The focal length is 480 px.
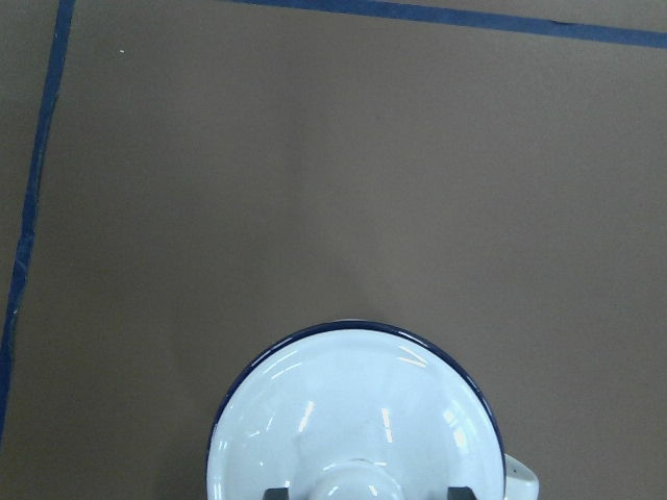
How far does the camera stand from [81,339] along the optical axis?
0.28 meters

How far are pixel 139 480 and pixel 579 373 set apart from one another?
25.8 centimetres

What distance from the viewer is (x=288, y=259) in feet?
0.93

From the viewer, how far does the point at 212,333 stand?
281 mm

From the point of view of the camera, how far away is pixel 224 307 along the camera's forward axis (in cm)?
28.2

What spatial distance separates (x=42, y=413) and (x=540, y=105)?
341 mm

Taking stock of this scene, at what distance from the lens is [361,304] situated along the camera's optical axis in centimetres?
28.0

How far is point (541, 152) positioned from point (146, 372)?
10.33 inches

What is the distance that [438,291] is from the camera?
27.9 cm

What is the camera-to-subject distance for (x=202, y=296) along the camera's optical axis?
28.2 cm

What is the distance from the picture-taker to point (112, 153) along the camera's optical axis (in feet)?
0.95

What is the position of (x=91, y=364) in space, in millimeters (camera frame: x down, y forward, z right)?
(65, 281, -141)

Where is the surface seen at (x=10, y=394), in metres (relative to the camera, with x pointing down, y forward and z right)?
(0.083, 0.281, -0.189)

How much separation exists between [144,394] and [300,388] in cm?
14.4

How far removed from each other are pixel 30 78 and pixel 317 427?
273 mm

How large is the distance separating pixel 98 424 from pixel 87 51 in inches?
8.77

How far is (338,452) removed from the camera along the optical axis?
0.18 m

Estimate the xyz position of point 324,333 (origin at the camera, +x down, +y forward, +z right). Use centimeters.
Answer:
(3.0, 17.8, -0.3)
